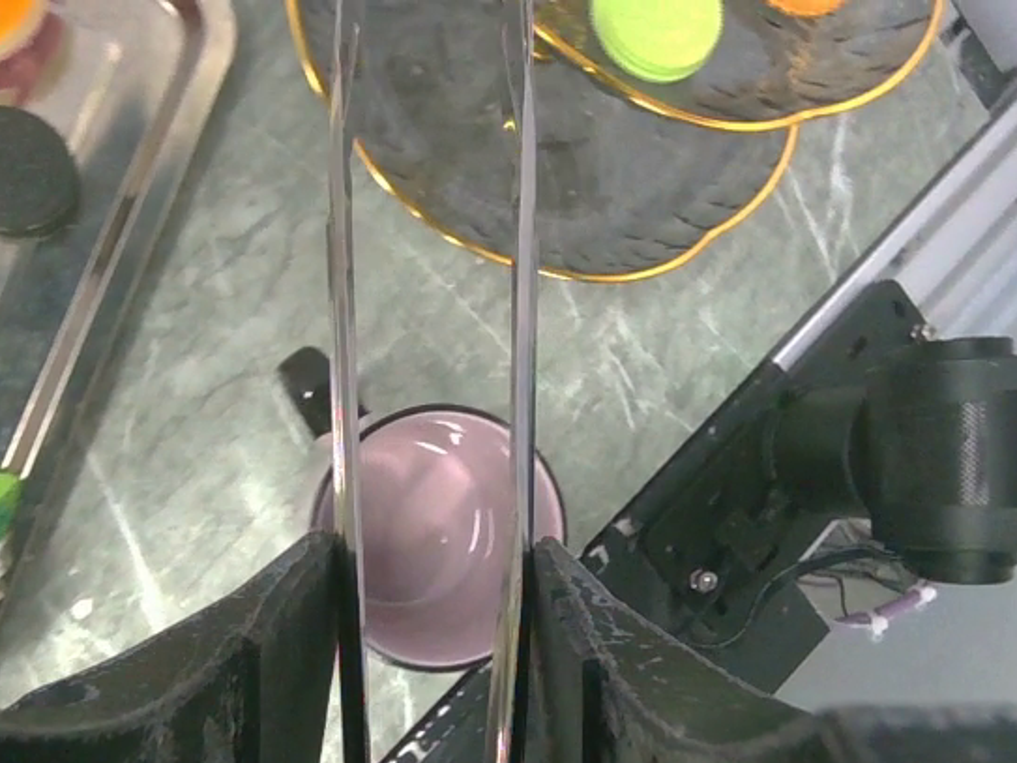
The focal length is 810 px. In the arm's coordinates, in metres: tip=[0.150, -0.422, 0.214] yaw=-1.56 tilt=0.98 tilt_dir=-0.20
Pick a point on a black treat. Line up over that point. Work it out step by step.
Black treat: at (10, 173)
Where the gripper would land: (309, 522)
Offset right in the image ≈ -0.117 m
Offset up in the image ≈ 0.129 m
Image right, in the arm's axes = (cos(yaw), sin(yaw)) = (cos(-1.56), sin(-1.56)) = (0.011, -1.000)
Image up, in the arm's axes = (-sin(yaw), cos(yaw)) = (1.000, 0.011)
Move = offset right × image right + offset up × image up = -0.117 × (0.011, -1.000) + 0.129 × (1.000, 0.011) = (0.128, 0.118) m
Target = tip + move = (0.150, -0.422) + (0.128, 0.118) = (0.278, -0.304) m
Distance to move = √(0.128² + 0.118²) = 0.174 m
Lined up before moving (within 0.02 m)? 0.174 ≥ 0.02, so no
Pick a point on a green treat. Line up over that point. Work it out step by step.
Green treat: at (671, 45)
Where the gripper would land: (309, 522)
Offset right in the image ≈ 0.095 m
Offset up in the image ≈ 0.154 m
Image right, in the arm's axes = (cos(yaw), sin(yaw)) = (cos(-1.56), sin(-1.56)) = (0.011, -1.000)
Image up, in the arm's axes = (-sin(yaw), cos(yaw)) = (1.000, 0.011)
Move = offset right × image right + offset up × image up = 0.095 × (0.011, -1.000) + 0.154 × (1.000, 0.011) = (0.155, -0.093) m
Target = tip + move = (0.150, -0.422) + (0.155, -0.093) = (0.305, -0.515) m
Distance to move = √(0.155² + (-0.093)²) = 0.181 m
Lined up before moving (within 0.02 m)? 0.181 ≥ 0.02, so no
